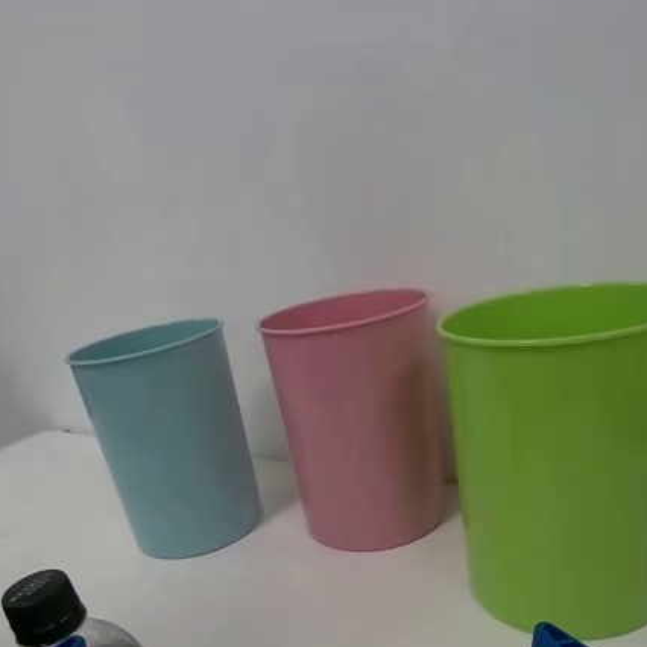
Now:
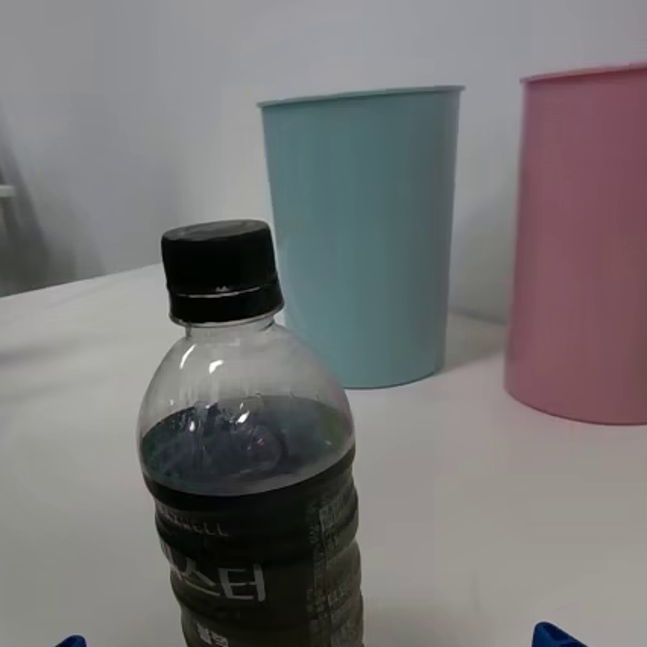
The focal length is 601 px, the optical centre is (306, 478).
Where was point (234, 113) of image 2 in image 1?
[50, 313]
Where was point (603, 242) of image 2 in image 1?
[337, 432]
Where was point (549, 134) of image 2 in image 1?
[281, 365]
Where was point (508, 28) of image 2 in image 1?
[251, 259]
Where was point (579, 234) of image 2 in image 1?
[320, 428]
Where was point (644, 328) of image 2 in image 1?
[383, 482]
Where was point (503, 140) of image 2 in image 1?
hidden
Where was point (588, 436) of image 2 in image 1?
[367, 565]
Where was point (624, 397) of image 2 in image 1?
[385, 529]
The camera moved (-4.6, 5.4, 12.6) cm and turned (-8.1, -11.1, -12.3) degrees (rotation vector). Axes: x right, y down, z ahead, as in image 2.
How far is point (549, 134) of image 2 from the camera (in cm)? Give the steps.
Same point in image 1: (281, 365)
Lens distortion: too large to triangulate
Estimated depth ≈ 37.2 cm
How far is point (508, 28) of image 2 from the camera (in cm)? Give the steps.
Same point in image 1: (251, 259)
Lens distortion: too large to triangulate
Estimated depth ≈ 52.1 cm
